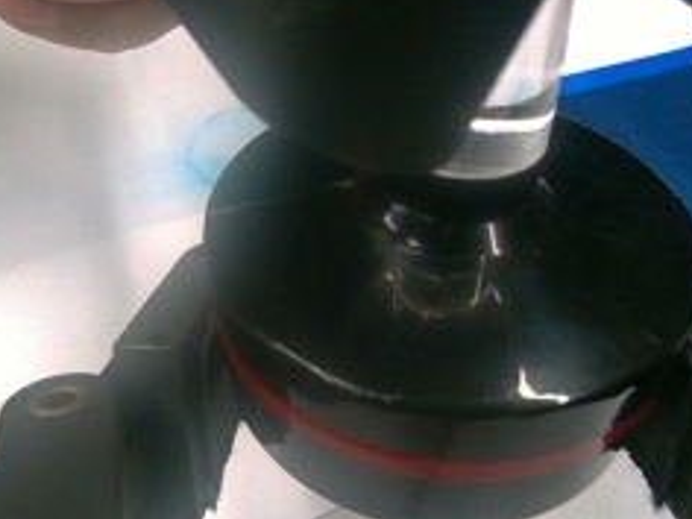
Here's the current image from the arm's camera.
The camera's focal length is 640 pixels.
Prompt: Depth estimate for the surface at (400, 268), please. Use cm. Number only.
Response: 7.2

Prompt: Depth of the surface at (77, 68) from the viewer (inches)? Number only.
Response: 10.1

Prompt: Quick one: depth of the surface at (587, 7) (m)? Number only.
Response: 0.284

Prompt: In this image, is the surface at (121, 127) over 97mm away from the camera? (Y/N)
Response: Y

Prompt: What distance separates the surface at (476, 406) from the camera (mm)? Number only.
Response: 63

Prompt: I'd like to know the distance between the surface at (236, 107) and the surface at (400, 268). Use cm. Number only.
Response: 18.4

